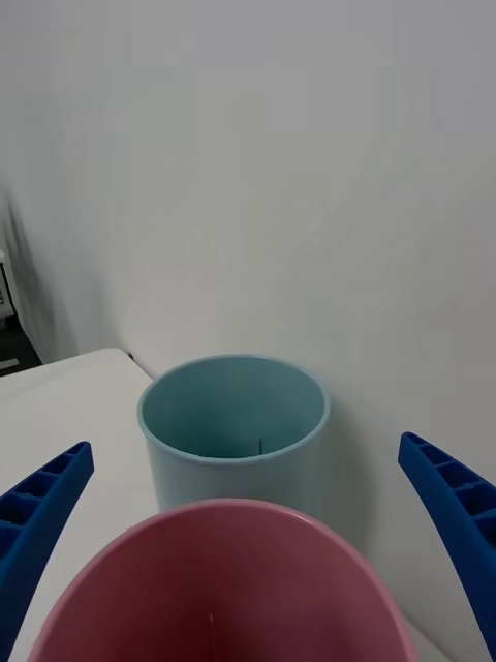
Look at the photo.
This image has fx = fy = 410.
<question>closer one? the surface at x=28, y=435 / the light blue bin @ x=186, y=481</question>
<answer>the light blue bin @ x=186, y=481</answer>
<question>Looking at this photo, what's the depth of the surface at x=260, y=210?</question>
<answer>0.411 metres</answer>
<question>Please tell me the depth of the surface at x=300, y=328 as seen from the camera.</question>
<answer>0.412 metres</answer>
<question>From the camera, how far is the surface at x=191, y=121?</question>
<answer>0.468 metres</answer>
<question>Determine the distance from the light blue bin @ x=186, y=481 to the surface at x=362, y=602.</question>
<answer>0.145 metres</answer>
